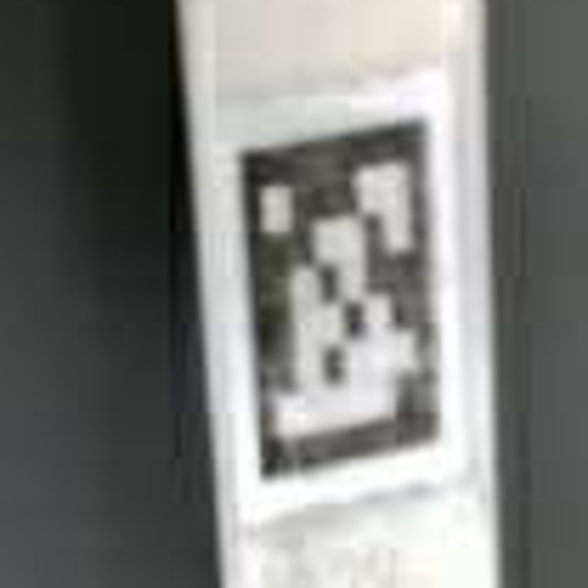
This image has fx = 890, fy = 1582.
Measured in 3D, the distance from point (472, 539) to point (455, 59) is 3 cm.
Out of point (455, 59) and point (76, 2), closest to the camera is point (455, 59).
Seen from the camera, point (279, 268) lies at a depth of 9 cm.
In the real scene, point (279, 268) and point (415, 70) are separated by 2 cm, point to point.
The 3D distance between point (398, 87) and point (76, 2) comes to 5 cm.
